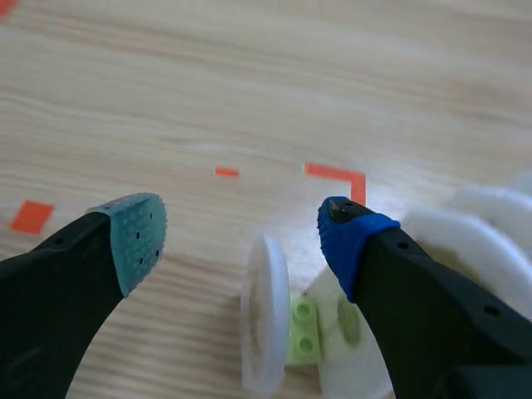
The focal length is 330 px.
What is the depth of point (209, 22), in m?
0.292
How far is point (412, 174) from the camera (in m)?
0.242
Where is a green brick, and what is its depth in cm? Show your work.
Pixel: (304, 332)
Endpoints: (303, 295), (303, 365)
Size in pixels = 365 − 295 = 70 px
Actual size ≈ 3.5 cm
Distance from the camera = focal length × actual size / size in pixels = 330 × 3.5 / 70 = 16.5 cm
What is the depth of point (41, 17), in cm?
26.9
